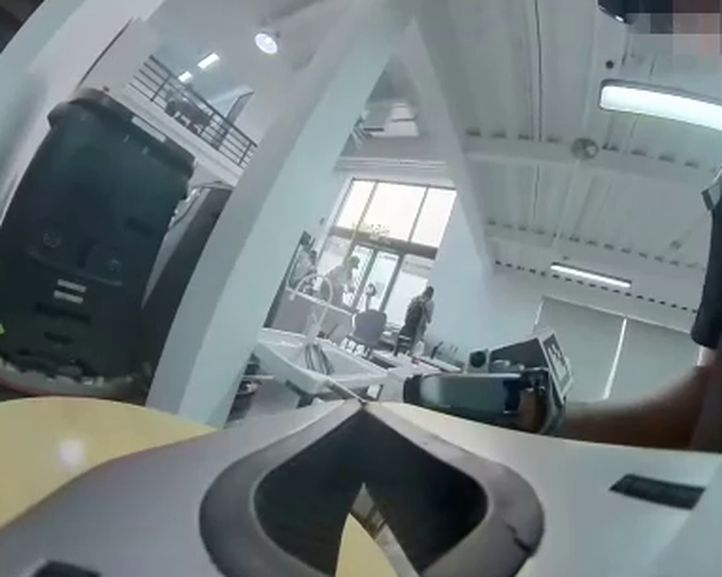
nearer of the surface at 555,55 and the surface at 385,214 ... The surface at 555,55.
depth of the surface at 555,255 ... 3.39 m.
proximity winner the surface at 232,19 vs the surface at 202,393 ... The surface at 202,393.
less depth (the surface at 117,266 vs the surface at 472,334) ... The surface at 117,266.
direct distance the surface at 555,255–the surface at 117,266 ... 4.34 m.
